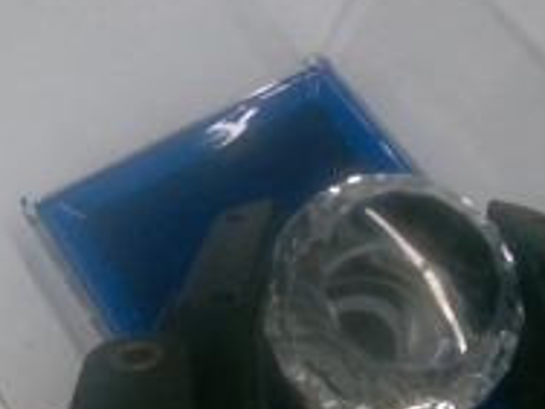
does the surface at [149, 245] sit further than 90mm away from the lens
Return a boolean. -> true
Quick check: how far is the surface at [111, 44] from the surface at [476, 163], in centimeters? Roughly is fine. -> 11cm
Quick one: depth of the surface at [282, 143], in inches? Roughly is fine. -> 6in
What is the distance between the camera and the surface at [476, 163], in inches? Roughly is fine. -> 7in
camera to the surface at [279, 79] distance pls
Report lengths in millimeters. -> 191mm
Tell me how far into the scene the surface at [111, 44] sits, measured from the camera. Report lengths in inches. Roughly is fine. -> 8in
